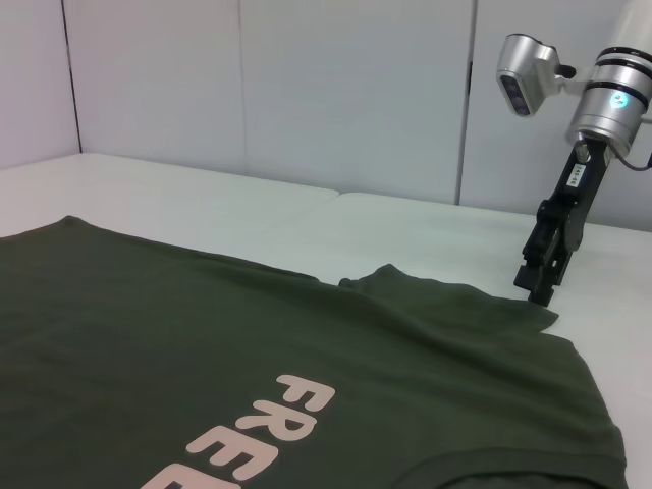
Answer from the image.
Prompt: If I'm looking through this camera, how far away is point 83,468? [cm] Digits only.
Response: 36.5

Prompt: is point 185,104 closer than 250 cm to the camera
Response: Yes.

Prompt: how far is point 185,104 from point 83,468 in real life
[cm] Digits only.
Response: 74.2

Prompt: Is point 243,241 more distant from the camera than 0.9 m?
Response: No.

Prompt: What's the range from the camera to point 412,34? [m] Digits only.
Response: 0.801

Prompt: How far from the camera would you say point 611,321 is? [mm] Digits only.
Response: 538

